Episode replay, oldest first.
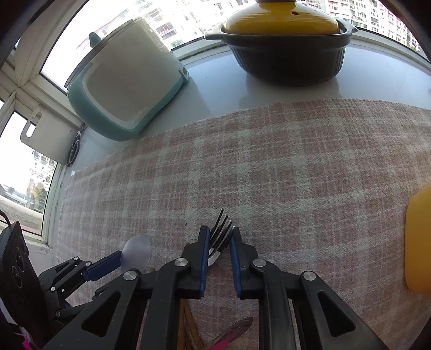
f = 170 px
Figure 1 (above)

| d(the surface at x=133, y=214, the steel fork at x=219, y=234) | 11.2 cm |
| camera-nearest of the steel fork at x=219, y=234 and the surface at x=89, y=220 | the steel fork at x=219, y=234 |
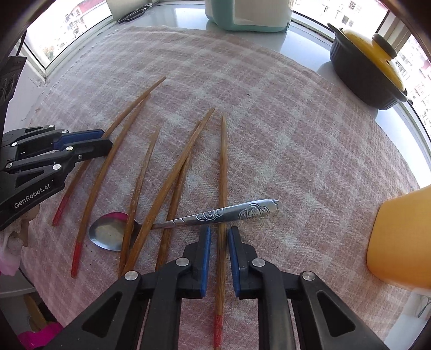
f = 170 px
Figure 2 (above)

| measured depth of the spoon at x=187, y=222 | 12.4 cm |
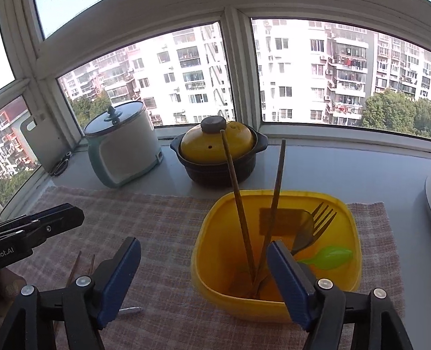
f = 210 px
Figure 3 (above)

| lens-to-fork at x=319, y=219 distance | 19.7 cm |
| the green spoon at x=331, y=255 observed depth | 16.0 cm |
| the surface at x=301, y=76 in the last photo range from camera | 44.5 cm |
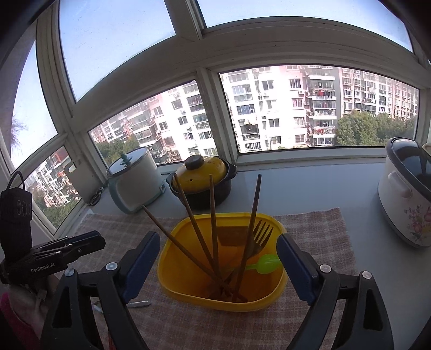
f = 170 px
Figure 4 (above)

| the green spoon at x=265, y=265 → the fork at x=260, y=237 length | 4.5 cm |
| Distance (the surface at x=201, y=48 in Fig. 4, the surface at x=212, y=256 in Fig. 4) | 46.2 cm |
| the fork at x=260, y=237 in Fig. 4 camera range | 20.3 cm |
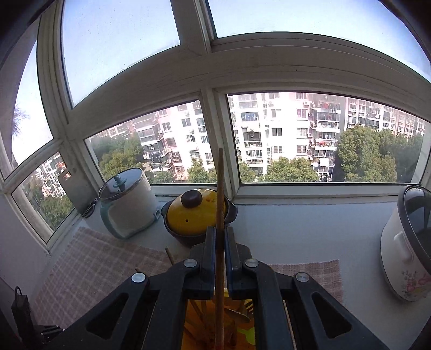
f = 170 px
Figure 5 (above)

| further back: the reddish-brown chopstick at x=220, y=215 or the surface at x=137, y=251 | the surface at x=137, y=251 |
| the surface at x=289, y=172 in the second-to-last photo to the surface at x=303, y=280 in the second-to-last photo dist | 44.6 cm |
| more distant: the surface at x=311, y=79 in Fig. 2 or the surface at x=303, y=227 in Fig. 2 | the surface at x=311, y=79 in Fig. 2 |
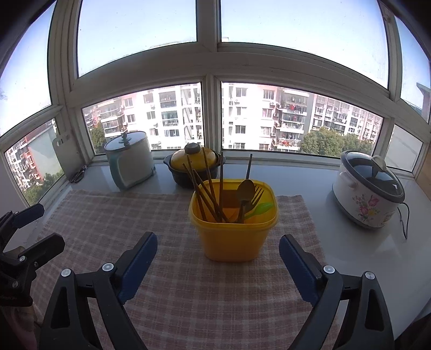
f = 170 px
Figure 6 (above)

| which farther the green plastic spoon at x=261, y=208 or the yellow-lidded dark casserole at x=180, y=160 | the yellow-lidded dark casserole |
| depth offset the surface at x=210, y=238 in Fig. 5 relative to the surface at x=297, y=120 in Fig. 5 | -26.5 cm |
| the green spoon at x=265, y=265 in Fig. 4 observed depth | 16.4 cm |
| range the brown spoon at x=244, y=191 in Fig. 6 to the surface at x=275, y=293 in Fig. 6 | 21.3 cm |
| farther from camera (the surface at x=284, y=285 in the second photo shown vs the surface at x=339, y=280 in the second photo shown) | the surface at x=339, y=280 in the second photo shown |
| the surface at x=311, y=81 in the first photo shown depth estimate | 13.9 cm |
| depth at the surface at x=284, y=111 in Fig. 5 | 36.3 cm |
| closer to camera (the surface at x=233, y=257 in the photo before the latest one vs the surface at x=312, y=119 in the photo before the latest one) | the surface at x=233, y=257 in the photo before the latest one |
